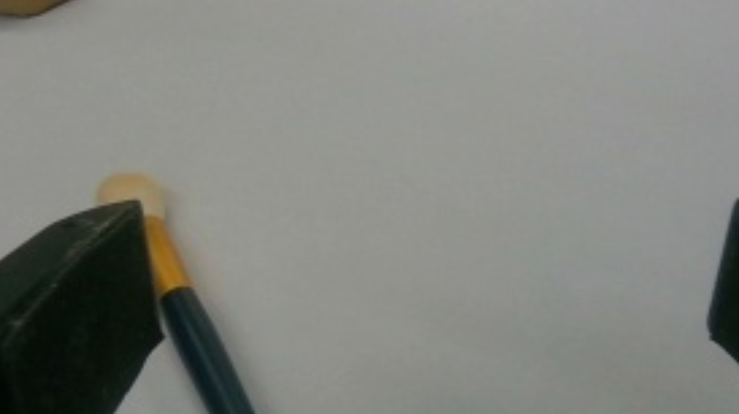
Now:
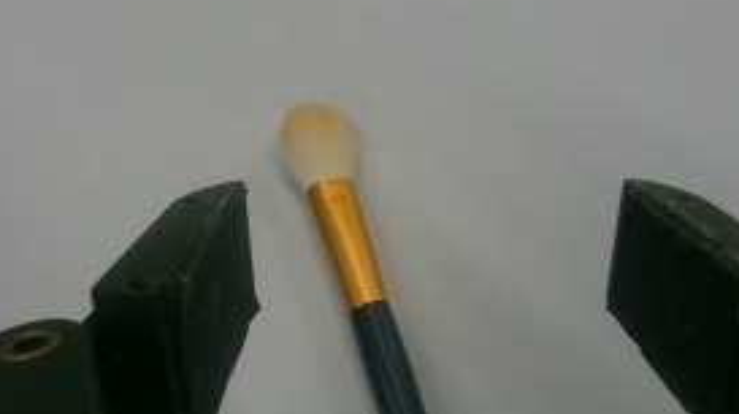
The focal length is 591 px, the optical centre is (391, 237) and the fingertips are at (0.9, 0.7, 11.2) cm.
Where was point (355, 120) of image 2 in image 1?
[166, 184]
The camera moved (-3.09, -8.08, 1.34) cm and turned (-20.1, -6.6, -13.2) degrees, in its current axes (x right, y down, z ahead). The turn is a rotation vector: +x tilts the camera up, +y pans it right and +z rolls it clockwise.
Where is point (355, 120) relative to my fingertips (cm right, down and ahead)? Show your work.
In image 1: (166, 184)
Lens distortion: small
Without the rotation = (166, 184) rotated by (20.1, 6.6, 13.2) degrees = (265, -82)
Shift in y = -82 − 120 = -202 px
Pixels from centre = -82 − 237 = -319 px
Depth = (focal length × move down − pixels from centre × move ahead) ÷ shift = (591 × (-8.08) − (-319) × 1.34) ÷ (-202) = (-4775.28 − (-427.46)) ÷ (-202) = -4347.82 ÷ (-202) = 21.5 cm
Right of the camera = (x − centre x) × depth ÷ focal length = (355 − 391) × 21.5 ÷ 591 = -1.3 cm
Down from the camera = (y − centre y) × depth ÷ focal length = (120 − 237) × 21.5 ÷ 591 = -4.3 cm
From the fingertips = (right, down, depth) − fingertips = (-1.3, -4.3, 21.5) − (0.9, 0.7, 11.2) = (-2.2, -5.0, 10.3) cm
If I closed now, would that point be between the fingertips? no
